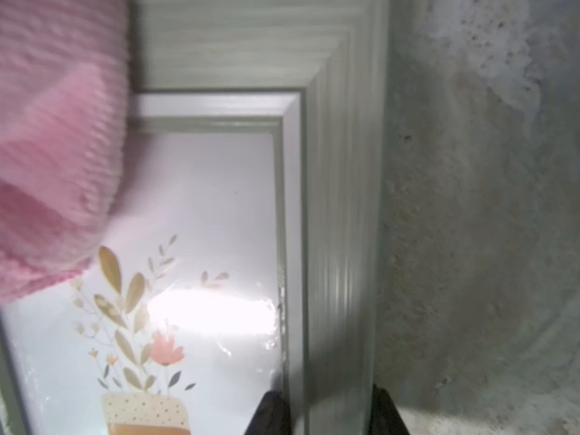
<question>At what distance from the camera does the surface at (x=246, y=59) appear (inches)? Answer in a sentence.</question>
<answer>I'd estimate 2.8in.</answer>
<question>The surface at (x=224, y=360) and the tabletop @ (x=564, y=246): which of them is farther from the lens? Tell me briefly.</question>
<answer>The surface at (x=224, y=360), by depth.</answer>
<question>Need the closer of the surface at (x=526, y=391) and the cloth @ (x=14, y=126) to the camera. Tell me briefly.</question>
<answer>The cloth @ (x=14, y=126), it seems.</answer>
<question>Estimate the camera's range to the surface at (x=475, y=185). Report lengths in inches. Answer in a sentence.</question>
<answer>It's roughly 3.1in from the lens.</answer>
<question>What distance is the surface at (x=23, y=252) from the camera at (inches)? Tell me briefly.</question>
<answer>Close to 2.6in.</answer>
